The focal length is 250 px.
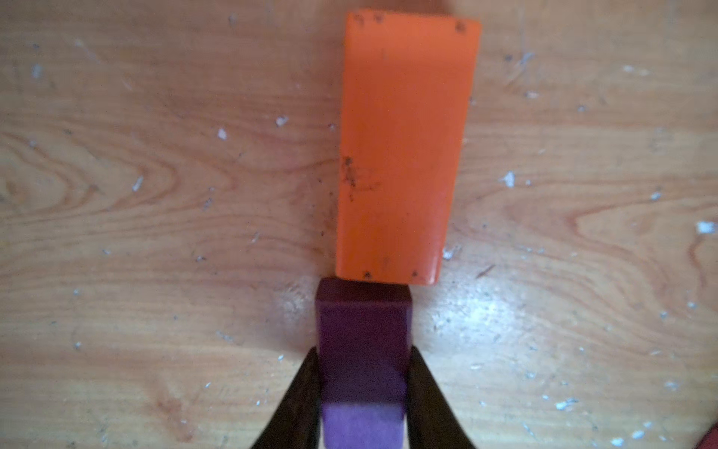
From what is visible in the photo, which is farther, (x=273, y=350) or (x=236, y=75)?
(x=273, y=350)

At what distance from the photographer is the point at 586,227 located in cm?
7.9

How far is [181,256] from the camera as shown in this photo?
0.086m

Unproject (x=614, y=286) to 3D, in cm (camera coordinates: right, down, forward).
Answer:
(8.5, 2.2, 8.5)

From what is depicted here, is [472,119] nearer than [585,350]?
Yes

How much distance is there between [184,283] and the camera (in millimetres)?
89

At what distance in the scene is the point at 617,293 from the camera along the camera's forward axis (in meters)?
0.086

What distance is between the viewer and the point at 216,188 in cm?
7.9

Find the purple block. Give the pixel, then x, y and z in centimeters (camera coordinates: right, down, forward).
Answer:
(362, 323), at (0.0, 3.0, 7.5)

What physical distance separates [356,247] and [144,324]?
90mm

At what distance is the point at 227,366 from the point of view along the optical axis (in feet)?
0.326

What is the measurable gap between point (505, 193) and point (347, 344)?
0.065 meters

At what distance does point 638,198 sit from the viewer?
0.251 ft

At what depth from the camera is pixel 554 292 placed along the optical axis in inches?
3.39

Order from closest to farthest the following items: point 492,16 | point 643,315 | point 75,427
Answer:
point 492,16, point 643,315, point 75,427

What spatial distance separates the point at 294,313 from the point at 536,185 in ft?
0.293

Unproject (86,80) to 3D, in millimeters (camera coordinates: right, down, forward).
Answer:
(-79, -36, 71)

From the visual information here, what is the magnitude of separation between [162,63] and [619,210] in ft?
0.461

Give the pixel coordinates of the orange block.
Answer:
[404,147]
